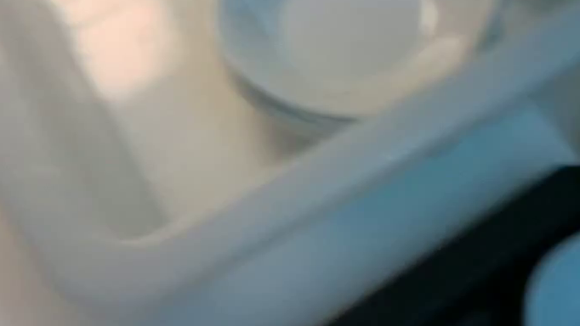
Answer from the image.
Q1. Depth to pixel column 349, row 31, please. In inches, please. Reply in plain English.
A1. Roughly 14.8 in from the viewpoint.

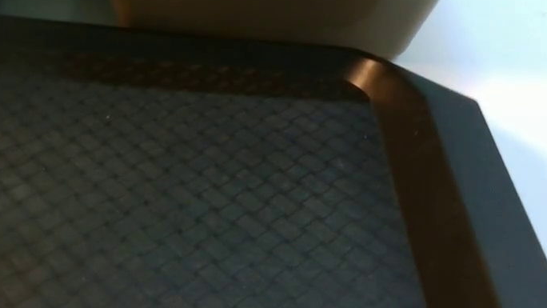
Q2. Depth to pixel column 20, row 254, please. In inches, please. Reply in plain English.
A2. Roughly 10.6 in from the viewpoint.

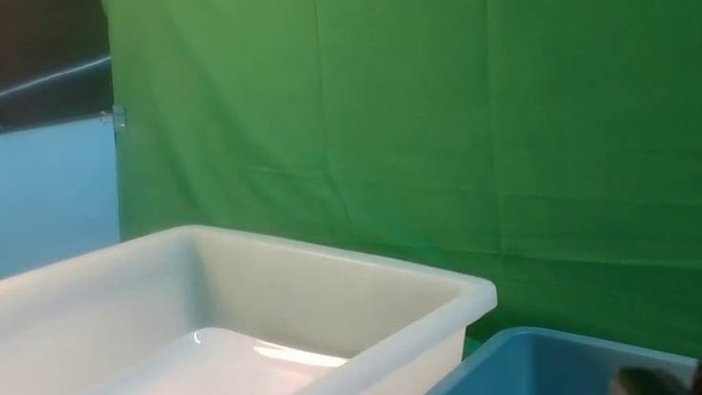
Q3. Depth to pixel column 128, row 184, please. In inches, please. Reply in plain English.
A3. Roughly 41.1 in from the viewpoint.

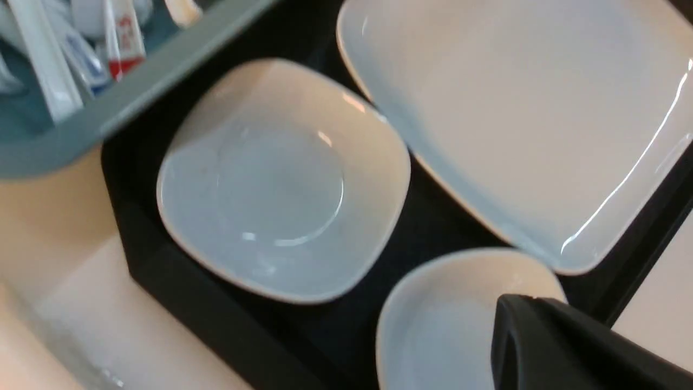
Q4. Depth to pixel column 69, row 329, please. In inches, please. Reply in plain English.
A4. Roughly 9.7 in from the viewpoint.

